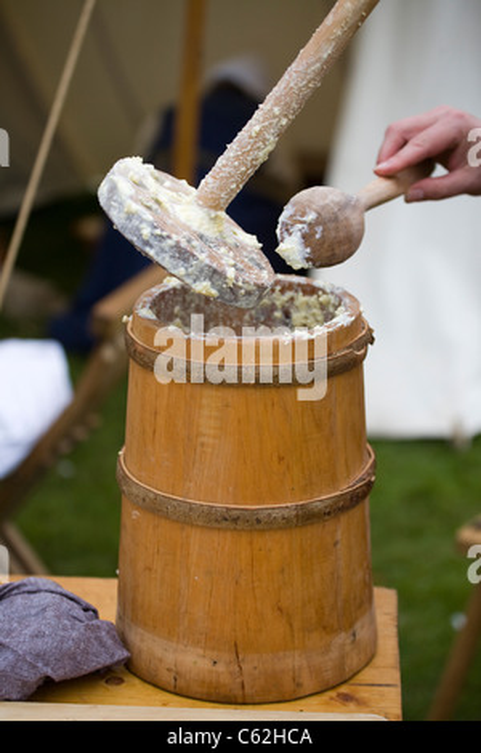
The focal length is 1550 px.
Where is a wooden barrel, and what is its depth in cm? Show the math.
Pixel: (246, 497)
Edge pixels: (246, 702), (278, 279)
Span in the image = √((278 − 246)² + (702 − 279)²) = 424 px
True span ≈ 38.1 cm
Distance = focal length × true span / span in the image = 1550 × 38.1 / 424 = 139.3 cm
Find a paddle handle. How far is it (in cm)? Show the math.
Pixel: (392, 186)
Edge pixels: (359, 201), (433, 165)
Span in the image = √((433 − 359)² + (201 − 165)²) = 82 px
True span ≈ 7.9 cm
Distance = focal length × true span / span in the image = 1550 × 7.9 / 82 = 149.3 cm
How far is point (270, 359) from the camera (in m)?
1.34
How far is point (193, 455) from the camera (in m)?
1.37
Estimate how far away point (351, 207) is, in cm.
142.2
